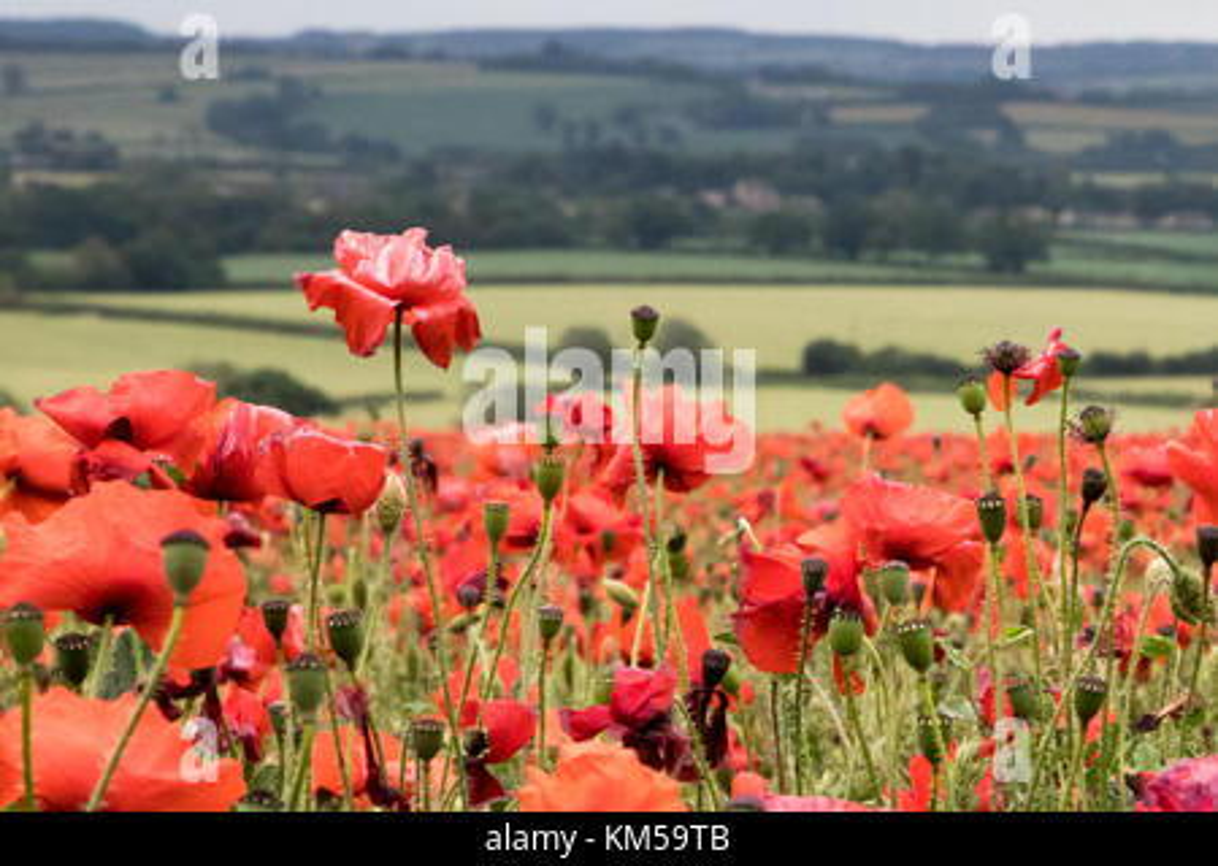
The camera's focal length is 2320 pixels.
Question: What is the longest dimension of the poppy seed pod at <185, 564>? (in cm)
Answer: Best guess, 2.1 cm.

Question: Width of the red poppy flower at <396, 293> please. (in cm)
Answer: About 6.9 cm across.

Question: Width across the poppy seed pod at <185, 564>, please. (in cm)
Answer: It's about 1.3 cm across.

